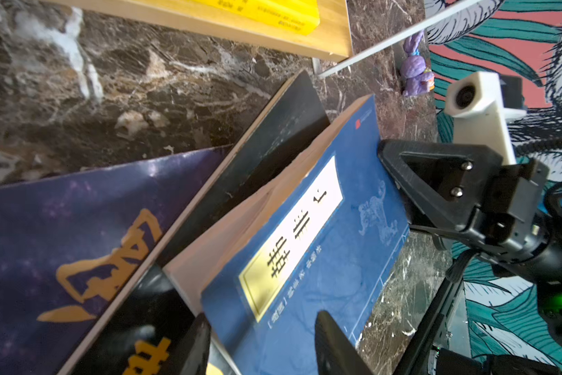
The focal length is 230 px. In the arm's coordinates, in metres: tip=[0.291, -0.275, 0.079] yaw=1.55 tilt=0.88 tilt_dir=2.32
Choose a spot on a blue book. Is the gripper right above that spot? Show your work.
Blue book: at (43, 246)
Spot straight below the gripper: (250, 317)
Error right in the image ≈ -0.069 m
Error up in the image ≈ 0.032 m
Image right, in the arm's axes = (cos(yaw), sin(yaw)) = (cos(1.55), sin(1.55)) = (0.021, 1.000)
Image up, in the arm's axes = (-sin(yaw), cos(yaw)) = (-1.000, 0.021)
Move = error right * image right + error up * image up = -0.069 * (0.021, 1.000) + 0.032 * (-1.000, 0.021) = (-0.033, -0.068) m
New position = tip + move = (0.291, -0.275) + (-0.033, -0.068) = (0.258, -0.343) m
Distance to move = sqrt((-0.033)^2 + (-0.068)^2) = 0.076 m
Lined up (within 0.02 m)? 0.076 >= 0.02, so no
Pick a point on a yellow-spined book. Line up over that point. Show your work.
Yellow-spined book: at (286, 10)
Spot straight below the gripper: (250, 317)
Error right in the image ≈ 0.028 m
Error up in the image ≈ 0.151 m
Image right, in the arm's axes = (cos(yaw), sin(yaw)) = (cos(1.55), sin(1.55)) = (0.021, 1.000)
Image up, in the arm's axes = (-sin(yaw), cos(yaw)) = (-1.000, 0.021)
Move = error right * image right + error up * image up = 0.028 * (0.021, 1.000) + 0.151 * (-1.000, 0.021) = (-0.150, 0.031) m
New position = tip + move = (0.291, -0.275) + (-0.150, 0.031) = (0.141, -0.244) m
Distance to move = sqrt((-0.150)^2 + 0.031^2) = 0.153 m
Lined up before moving (within 0.02 m)? 0.153 >= 0.02, so no
